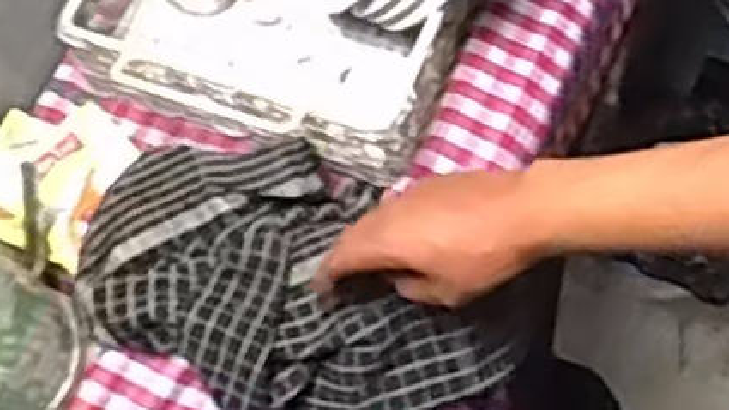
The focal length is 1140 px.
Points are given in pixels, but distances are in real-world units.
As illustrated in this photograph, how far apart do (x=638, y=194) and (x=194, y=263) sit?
32.2cm

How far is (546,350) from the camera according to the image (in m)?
1.544

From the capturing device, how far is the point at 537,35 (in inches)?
33.80

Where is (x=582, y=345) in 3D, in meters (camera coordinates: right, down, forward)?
(0.294, 0.189, 1.550)

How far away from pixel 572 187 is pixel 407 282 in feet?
0.447

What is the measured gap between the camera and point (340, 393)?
29.71 inches

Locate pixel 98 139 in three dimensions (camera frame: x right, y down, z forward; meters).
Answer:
(-0.191, -0.047, 0.818)

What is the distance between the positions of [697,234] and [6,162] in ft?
1.658

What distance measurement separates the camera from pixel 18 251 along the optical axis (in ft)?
2.646

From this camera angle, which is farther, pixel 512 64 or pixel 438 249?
pixel 512 64

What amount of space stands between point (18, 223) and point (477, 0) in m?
0.373

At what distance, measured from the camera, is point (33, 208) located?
769mm

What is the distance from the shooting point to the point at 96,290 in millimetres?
747

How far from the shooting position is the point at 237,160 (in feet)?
2.579

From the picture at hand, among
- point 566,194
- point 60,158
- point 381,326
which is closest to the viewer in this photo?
point 566,194

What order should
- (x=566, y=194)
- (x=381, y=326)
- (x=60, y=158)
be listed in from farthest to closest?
(x=60, y=158) > (x=381, y=326) > (x=566, y=194)

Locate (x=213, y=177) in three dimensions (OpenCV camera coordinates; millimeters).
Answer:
(-104, -19, 786)

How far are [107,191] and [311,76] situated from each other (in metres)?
0.180

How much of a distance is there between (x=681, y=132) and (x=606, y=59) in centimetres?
60.4

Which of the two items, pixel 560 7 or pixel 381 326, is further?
pixel 560 7

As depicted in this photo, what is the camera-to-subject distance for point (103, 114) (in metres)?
0.825

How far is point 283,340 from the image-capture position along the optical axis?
74.8 centimetres

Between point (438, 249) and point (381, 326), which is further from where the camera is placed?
point (381, 326)
